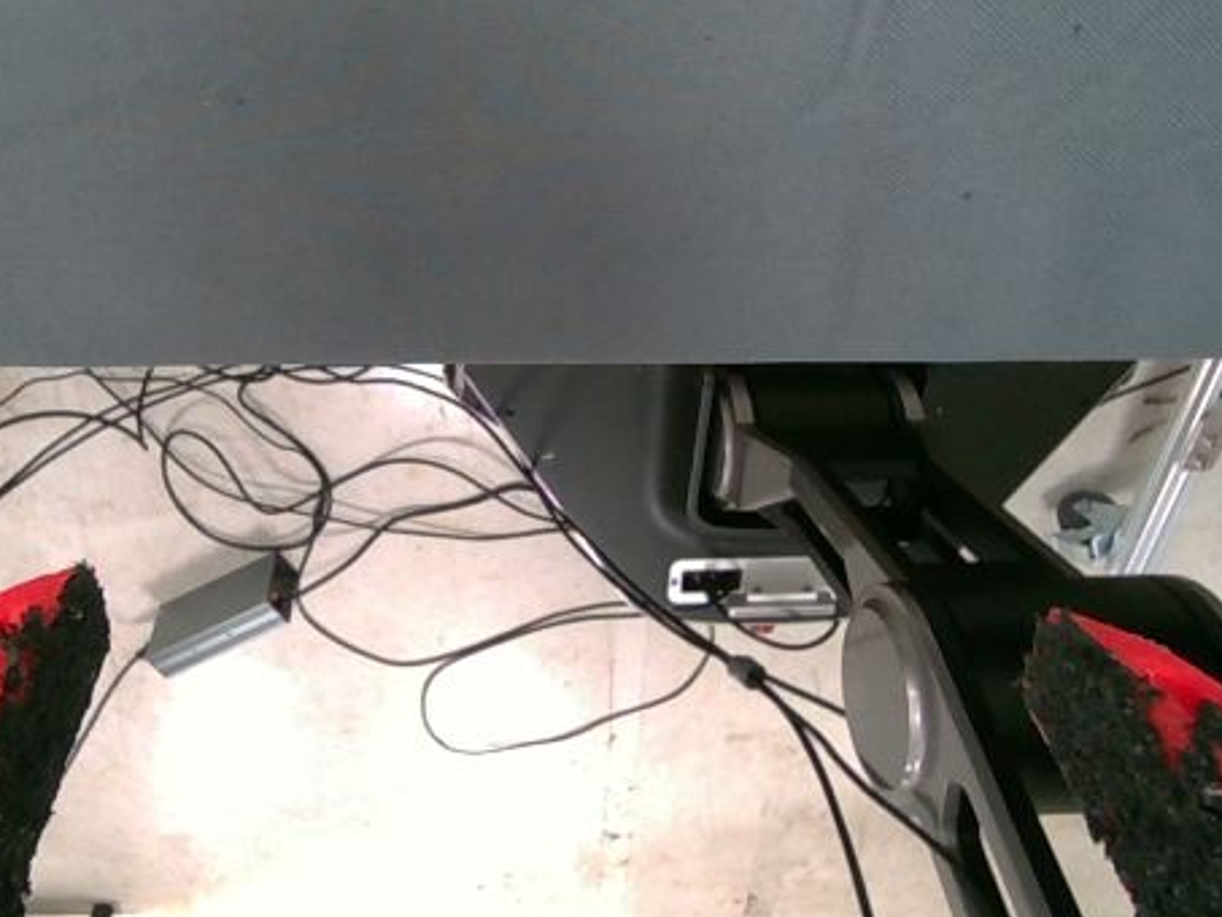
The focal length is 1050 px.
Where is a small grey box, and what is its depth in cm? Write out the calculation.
Pixel: (249, 600)
Edges: (146, 649), (297, 578)
Size in the image = √((297 − 146)² + (649 − 578)²) = 167 px
True size ≈ 23.9 cm
Depth = focal length × true size ÷ size in the image = 1050 × 23.9 ÷ 167 = 150.3 cm
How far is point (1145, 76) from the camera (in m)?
0.220
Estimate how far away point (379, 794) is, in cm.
176.4
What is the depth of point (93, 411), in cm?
134.9
